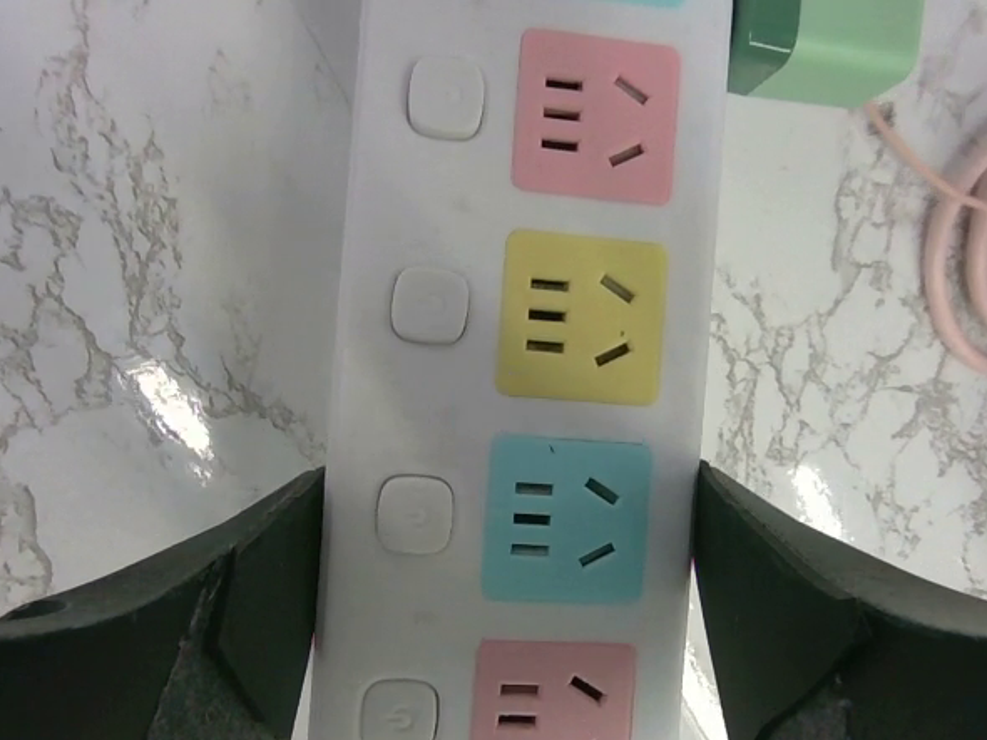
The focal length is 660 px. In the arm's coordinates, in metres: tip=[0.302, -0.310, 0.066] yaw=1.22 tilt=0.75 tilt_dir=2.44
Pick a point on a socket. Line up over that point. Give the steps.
Socket: at (554, 702)
Spot straight below the gripper: (510, 486)
Gap right in the picture ≈ 0.000 m
Gap up in the picture ≈ -0.038 m
Picture right, in the arm's axes = (cos(yaw), sin(yaw)) = (cos(1.22), sin(1.22)) = (0.344, 0.939)
Picture up, in the arm's axes = (-sin(yaw), cos(yaw)) = (-0.939, 0.344)
Move = gap right * picture right + gap up * picture up = 0.000 * (0.344, 0.939) + (-0.038) * (-0.939, 0.344) = (0.036, -0.013) m
Goal = tip + move = (0.302, -0.310) + (0.036, -0.013) = (0.338, -0.323) m
Distance to move = sqrt(0.036^2 + (-0.013)^2) = 0.038 m
Already lined up (within 0.02 m)? 0.038 >= 0.02, so no
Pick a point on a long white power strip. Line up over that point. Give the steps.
Long white power strip: at (517, 394)
Spot straight below the gripper: (510, 486)
Gap right in the picture ≈ -0.004 m
Gap up in the picture ≈ 0.024 m
Picture right, in the arm's axes = (cos(yaw), sin(yaw)) = (cos(1.22), sin(1.22)) = (0.344, 0.939)
Picture up, in the arm's axes = (-sin(yaw), cos(yaw)) = (-0.939, 0.344)
Move = gap right * picture right + gap up * picture up = -0.004 * (0.344, 0.939) + 0.024 * (-0.939, 0.344) = (-0.024, 0.004) m
Goal = tip + move = (0.302, -0.310) + (-0.024, 0.004) = (0.278, -0.306) m
Distance to move = sqrt((-0.024)^2 + 0.004^2) = 0.024 m
Already lined up (within 0.02 m)? 0.024 >= 0.02, so no
